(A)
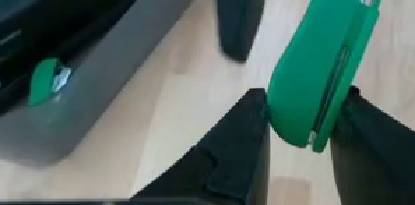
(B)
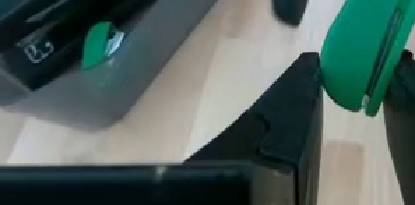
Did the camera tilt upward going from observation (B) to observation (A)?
Yes.

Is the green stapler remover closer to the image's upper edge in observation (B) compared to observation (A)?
Yes.

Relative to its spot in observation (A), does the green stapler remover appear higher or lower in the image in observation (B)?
Higher.

